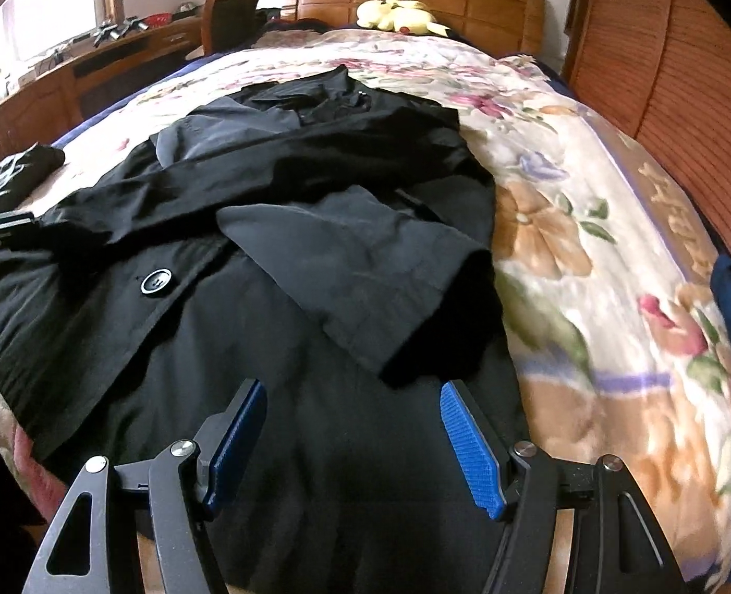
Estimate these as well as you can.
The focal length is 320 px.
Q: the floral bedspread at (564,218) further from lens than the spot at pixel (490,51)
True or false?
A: false
